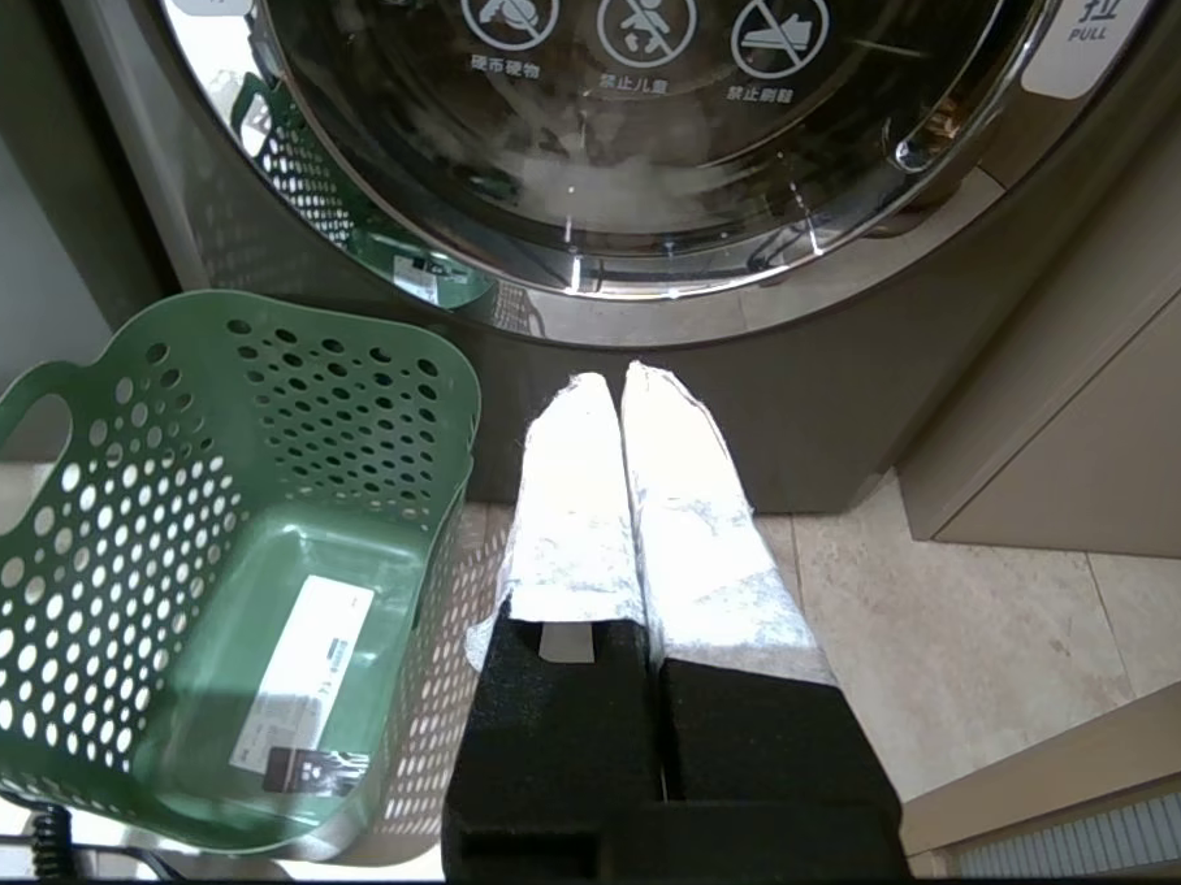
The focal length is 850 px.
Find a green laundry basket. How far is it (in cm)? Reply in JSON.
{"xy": [165, 673], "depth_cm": 73.3}
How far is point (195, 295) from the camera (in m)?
0.629
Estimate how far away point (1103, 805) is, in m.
0.455
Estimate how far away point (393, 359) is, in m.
0.655
